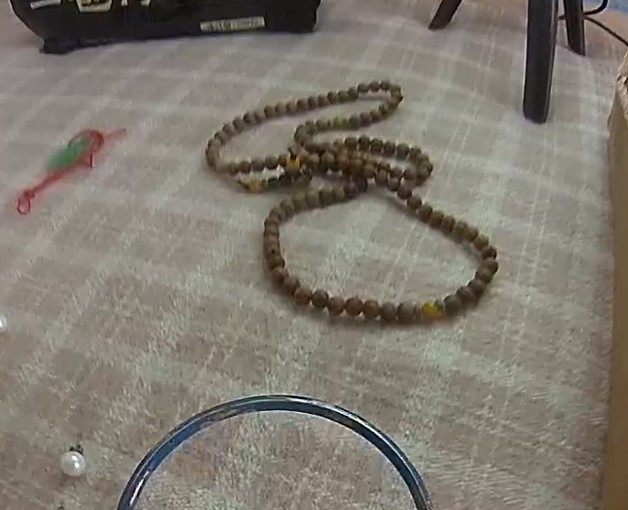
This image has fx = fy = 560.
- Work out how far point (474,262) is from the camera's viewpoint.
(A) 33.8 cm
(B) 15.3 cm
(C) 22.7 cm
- (C)
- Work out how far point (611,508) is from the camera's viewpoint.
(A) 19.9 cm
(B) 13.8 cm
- (B)
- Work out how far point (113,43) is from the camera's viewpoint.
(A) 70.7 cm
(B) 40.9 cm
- (B)
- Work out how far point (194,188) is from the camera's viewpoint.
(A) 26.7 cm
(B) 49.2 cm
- (A)
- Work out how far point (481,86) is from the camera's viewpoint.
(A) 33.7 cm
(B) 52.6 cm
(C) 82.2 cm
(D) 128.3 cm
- (A)
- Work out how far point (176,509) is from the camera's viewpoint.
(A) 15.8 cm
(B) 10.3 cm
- (A)
